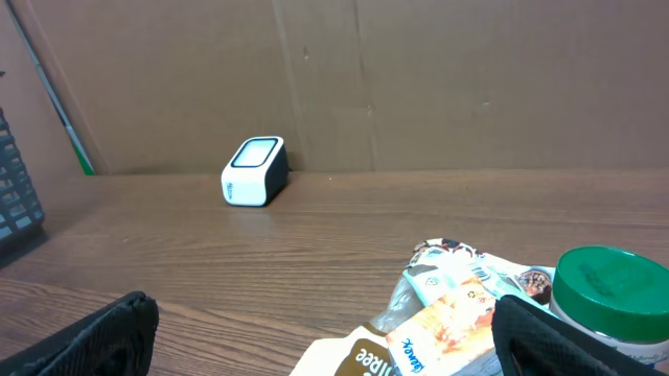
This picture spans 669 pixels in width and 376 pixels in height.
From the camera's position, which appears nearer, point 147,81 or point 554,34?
point 554,34

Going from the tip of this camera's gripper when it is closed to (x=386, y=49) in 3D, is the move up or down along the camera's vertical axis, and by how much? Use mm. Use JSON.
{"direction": "up", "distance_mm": 259}

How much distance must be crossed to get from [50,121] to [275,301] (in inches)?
37.77

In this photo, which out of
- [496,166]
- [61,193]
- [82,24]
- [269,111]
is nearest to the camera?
[496,166]

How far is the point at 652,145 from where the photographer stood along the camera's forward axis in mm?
491

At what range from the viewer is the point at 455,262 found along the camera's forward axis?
0.322m

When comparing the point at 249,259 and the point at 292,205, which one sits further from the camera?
the point at 292,205

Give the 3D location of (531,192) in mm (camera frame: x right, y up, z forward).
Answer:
(290, -9, 489)

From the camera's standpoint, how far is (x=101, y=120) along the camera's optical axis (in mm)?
865

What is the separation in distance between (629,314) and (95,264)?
0.605 metres

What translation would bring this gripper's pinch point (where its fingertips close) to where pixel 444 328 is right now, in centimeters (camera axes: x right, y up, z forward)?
(7.5, -5.9, 12.8)

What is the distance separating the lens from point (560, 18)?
0.462 meters

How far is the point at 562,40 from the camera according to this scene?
0.472 metres

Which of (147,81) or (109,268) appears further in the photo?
(147,81)

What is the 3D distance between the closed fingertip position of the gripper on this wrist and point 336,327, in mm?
252

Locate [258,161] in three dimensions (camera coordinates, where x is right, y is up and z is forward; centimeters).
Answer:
(-12.6, 4.4, 59.0)

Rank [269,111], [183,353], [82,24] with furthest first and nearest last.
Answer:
[82,24], [269,111], [183,353]

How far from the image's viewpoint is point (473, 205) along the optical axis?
0.484 m

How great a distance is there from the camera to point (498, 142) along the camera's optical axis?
1.836 ft

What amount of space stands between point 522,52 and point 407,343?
464 mm

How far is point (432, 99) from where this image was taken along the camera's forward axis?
56.4cm

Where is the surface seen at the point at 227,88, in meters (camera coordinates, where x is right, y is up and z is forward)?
(-0.212, 0.200, 0.689)

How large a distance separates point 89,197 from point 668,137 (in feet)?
3.536

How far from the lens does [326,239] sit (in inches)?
18.29

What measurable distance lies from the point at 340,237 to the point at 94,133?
80.5cm

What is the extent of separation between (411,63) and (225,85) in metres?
0.372

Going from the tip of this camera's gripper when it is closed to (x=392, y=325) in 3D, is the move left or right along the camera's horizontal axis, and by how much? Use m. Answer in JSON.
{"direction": "right", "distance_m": 0.049}
